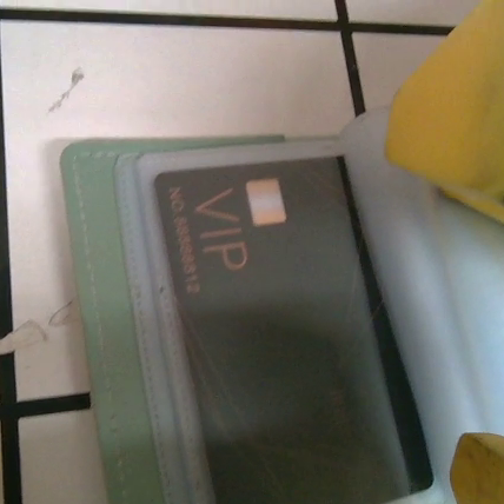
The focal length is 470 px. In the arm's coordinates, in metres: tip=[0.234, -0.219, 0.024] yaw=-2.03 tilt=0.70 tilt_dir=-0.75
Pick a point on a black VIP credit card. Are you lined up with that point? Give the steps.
Black VIP credit card: pixel (290, 377)
Spot straight below the gripper: (215, 449)
Gap right in the picture ≈ 0.018 m
Gap up in the picture ≈ 0.016 m
Picture right, in the arm's axes = (cos(yaw), sin(yaw)) = (cos(-2.03), sin(-2.03)) = (-0.443, -0.896)
Picture up, in the arm's axes = (-sin(yaw), cos(yaw)) = (0.896, -0.443)
Move = gap right × picture right + gap up × picture up = 0.018 × (-0.443, -0.896) + 0.016 × (0.896, -0.443) = (0.006, -0.023) m
Goal = tip + move = (0.234, -0.219) + (0.006, -0.023) = (0.240, -0.242) m
Length of the move = √(0.006² + (-0.023)²) = 0.024 m
Lined up (within 0.02 m)? 0.024 ≥ 0.02, so no
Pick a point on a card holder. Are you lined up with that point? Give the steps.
Card holder: pixel (92, 353)
Spot straight below the gripper: (215, 449)
Gap right in the picture ≈ -0.027 m
Gap up in the picture ≈ 0.020 m
Picture right, in the arm's axes = (cos(yaw), sin(yaw)) = (cos(-2.03), sin(-2.03)) = (-0.443, -0.896)
Picture up, in the arm's axes = (-sin(yaw), cos(yaw)) = (0.896, -0.443)
Move = gap right × picture right + gap up × picture up = -0.027 × (-0.443, -0.896) + 0.020 × (0.896, -0.443) = (0.030, 0.015) m
Goal = tip + move = (0.234, -0.219) + (0.030, 0.015) = (0.264, -0.204) m
Length of the move = √(0.030² + 0.015²) = 0.034 m
Lined up (within 0.02 m)? 0.034 ≥ 0.02, so no
